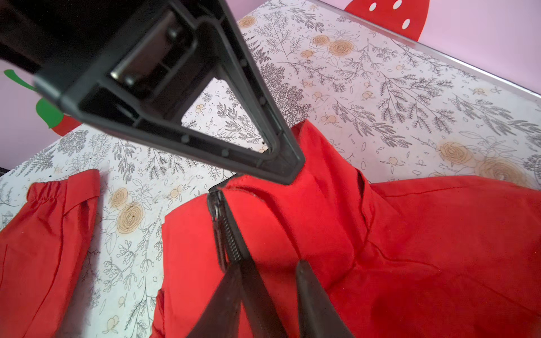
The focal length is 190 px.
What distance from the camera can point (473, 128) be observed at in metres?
0.23

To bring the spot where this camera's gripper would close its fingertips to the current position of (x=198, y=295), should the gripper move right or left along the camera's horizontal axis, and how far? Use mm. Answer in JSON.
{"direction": "left", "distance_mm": 39}

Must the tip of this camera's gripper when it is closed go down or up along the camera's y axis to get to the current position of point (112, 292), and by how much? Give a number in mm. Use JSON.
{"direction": "down", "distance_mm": 86}

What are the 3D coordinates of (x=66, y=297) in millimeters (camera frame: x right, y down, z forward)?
(-227, 137, 213)

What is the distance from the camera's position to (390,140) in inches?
9.58

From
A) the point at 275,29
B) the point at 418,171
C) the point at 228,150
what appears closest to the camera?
the point at 228,150

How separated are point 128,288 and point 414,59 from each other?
494mm

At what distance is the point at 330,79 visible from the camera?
12.21 inches

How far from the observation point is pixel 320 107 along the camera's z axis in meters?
0.29

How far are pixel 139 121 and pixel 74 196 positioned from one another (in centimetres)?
31.7

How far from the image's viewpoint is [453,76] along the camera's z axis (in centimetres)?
26.9

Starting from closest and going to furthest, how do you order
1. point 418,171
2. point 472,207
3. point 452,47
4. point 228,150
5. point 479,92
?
point 228,150
point 472,207
point 418,171
point 479,92
point 452,47

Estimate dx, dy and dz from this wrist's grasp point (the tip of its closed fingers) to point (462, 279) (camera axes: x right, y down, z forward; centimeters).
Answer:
(16.1, 3.6, 6.1)

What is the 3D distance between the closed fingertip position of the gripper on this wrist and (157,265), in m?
0.19

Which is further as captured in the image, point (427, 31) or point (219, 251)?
point (427, 31)

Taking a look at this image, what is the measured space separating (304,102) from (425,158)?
0.17 metres

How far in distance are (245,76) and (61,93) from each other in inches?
2.36

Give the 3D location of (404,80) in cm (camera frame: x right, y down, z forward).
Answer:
(20.5, -12.2, 28.3)

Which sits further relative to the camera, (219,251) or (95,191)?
(95,191)

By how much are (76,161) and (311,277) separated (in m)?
0.44

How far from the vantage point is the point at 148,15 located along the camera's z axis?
0.203 feet

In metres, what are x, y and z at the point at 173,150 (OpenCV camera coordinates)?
(-0.035, -0.006, 0.070)

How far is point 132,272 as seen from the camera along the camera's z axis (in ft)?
0.74

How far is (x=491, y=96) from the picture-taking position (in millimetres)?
246

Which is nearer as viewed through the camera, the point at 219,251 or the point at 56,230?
the point at 219,251

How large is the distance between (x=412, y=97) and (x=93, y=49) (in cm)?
33.8

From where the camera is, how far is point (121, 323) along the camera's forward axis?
0.672 feet
